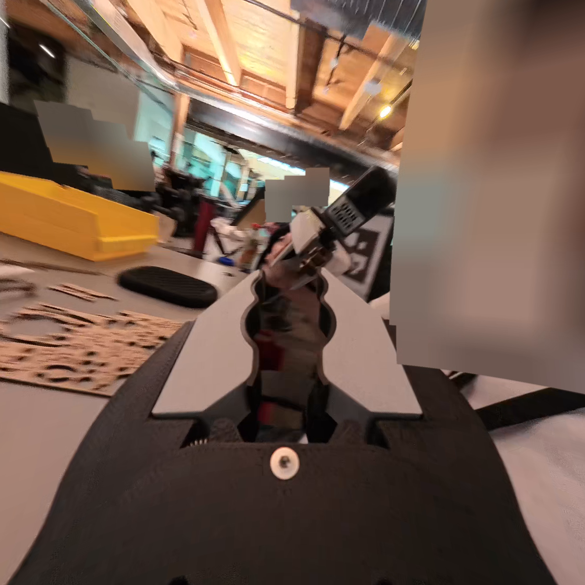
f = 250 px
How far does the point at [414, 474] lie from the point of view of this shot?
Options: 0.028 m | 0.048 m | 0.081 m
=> 0.048 m
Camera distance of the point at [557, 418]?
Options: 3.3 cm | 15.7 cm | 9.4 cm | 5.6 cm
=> 15.7 cm
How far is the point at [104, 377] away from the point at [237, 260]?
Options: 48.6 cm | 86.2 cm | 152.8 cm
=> 86.2 cm
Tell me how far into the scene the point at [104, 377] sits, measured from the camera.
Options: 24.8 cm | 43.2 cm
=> 24.8 cm
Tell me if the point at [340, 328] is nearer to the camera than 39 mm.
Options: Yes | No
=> No
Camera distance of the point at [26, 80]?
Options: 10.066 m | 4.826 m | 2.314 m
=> 4.826 m
